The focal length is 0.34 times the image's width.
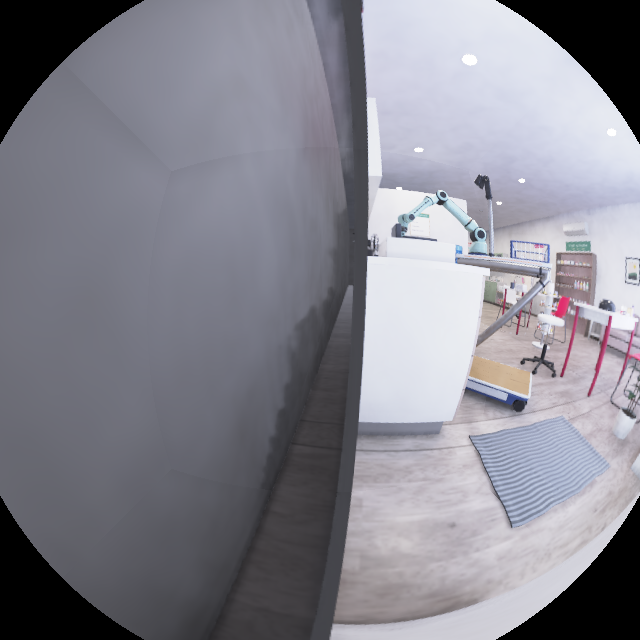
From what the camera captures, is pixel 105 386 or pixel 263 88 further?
pixel 263 88

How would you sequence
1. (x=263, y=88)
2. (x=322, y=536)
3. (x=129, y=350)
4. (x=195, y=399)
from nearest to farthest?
(x=129, y=350) < (x=195, y=399) < (x=263, y=88) < (x=322, y=536)

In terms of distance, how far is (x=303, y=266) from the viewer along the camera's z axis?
107.4 centimetres

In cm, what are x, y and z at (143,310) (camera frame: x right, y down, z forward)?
(-22.0, -1.2, 21.3)

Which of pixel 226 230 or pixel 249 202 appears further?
pixel 249 202

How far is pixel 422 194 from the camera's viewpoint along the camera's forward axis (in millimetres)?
3242

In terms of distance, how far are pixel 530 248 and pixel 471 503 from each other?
7669mm

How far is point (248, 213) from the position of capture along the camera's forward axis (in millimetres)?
466

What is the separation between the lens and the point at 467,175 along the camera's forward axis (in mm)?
3043

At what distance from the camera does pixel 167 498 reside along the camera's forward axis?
0.20 m

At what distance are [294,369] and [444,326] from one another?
696mm

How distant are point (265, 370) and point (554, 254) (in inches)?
288.29

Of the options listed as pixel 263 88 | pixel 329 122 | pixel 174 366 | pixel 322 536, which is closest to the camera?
pixel 174 366

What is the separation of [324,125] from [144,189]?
2.03 meters

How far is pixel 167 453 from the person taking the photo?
0.23m

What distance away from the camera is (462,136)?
189.9 centimetres

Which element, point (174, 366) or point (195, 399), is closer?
point (174, 366)

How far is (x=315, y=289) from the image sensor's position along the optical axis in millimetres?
1455

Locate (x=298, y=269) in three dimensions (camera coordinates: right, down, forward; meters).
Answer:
(-0.098, -0.230, 0.980)

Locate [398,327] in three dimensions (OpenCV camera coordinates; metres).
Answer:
(0.322, 0.031, 0.863)

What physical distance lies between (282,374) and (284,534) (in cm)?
60.8

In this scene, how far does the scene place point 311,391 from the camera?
56.68 inches

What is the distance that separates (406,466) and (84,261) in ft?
3.74
